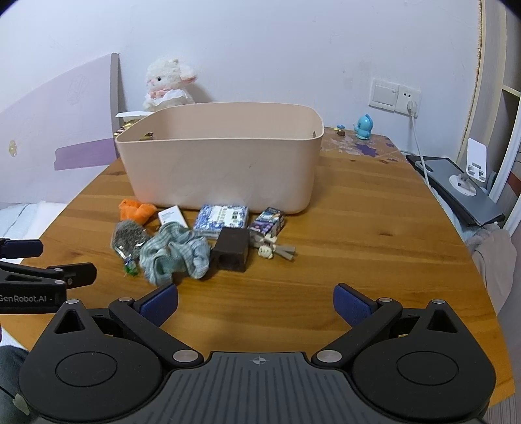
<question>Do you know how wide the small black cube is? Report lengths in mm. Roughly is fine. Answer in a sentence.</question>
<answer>To grasp the small black cube, the gripper must open about 37 mm.</answer>
